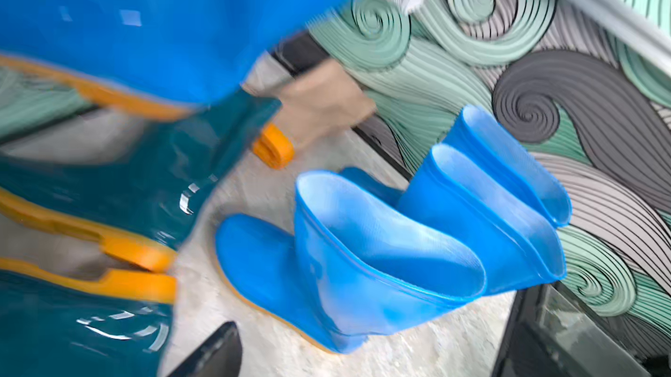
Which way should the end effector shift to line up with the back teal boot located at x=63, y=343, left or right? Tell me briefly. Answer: Left, that's it.
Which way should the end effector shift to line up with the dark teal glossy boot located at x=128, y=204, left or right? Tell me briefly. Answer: Left, that's it.
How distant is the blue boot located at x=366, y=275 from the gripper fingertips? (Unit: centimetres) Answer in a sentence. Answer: The fingertips are 14.1 cm from the blue boot located at x=366, y=275.
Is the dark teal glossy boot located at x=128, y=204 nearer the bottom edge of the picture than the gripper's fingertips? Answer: No.
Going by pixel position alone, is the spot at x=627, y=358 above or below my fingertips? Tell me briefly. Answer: The spot at x=627, y=358 appears below the fingertips in the camera image.
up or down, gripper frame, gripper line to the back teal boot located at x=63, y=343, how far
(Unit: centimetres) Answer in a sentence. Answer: You need 19.0 cm down.
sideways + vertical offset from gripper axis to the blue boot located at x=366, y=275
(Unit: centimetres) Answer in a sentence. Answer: The alignment correction needed for the blue boot located at x=366, y=275 in the gripper frame is 0.8 cm left and 9.2 cm down.
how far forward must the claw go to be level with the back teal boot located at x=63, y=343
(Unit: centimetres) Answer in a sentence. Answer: It's 12.2 cm.
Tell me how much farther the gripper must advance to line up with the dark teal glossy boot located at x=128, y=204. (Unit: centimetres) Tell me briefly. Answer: 24.5 cm in the pointing direction.
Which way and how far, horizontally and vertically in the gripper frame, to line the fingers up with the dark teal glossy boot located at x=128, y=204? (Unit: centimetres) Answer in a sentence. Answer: To line the gripper up with the dark teal glossy boot located at x=128, y=204 in its own frame, it should move 29.5 cm left and 13.4 cm down.
